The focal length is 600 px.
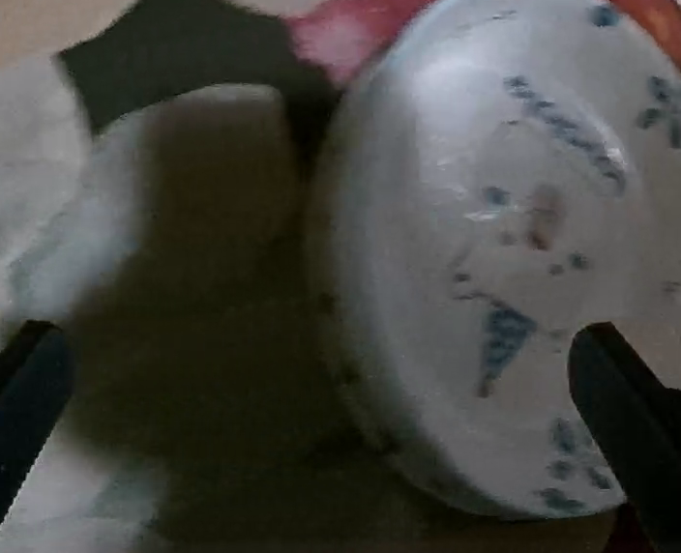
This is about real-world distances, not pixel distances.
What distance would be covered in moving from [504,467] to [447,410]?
2.6 cm

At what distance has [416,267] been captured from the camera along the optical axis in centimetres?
18.1

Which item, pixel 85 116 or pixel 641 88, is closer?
pixel 85 116

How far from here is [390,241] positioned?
0.545 ft

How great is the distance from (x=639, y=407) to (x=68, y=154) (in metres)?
0.18

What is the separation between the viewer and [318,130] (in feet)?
0.70

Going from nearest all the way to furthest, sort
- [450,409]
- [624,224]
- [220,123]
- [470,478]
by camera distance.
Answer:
[470,478] → [450,409] → [220,123] → [624,224]

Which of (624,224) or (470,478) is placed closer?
(470,478)

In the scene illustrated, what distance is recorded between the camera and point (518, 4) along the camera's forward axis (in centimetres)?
18.6

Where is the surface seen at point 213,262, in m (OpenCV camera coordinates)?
(-0.042, -0.004, 0.196)

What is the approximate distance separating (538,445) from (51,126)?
19.7 centimetres

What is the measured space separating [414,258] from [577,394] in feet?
0.26

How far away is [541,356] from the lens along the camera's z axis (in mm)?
203

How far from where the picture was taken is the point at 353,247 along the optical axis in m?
0.14

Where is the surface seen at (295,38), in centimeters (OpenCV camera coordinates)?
(-1.7, -9.1, 21.5)

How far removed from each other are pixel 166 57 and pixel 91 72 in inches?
1.11

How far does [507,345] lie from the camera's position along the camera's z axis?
0.645 ft

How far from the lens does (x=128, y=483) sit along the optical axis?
0.583ft

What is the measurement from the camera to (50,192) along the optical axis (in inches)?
6.99

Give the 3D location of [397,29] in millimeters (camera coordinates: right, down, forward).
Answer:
(24, -102, 232)

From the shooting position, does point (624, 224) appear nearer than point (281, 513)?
No

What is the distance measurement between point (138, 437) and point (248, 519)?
0.05m

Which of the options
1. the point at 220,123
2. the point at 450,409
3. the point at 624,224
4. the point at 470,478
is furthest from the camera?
the point at 624,224
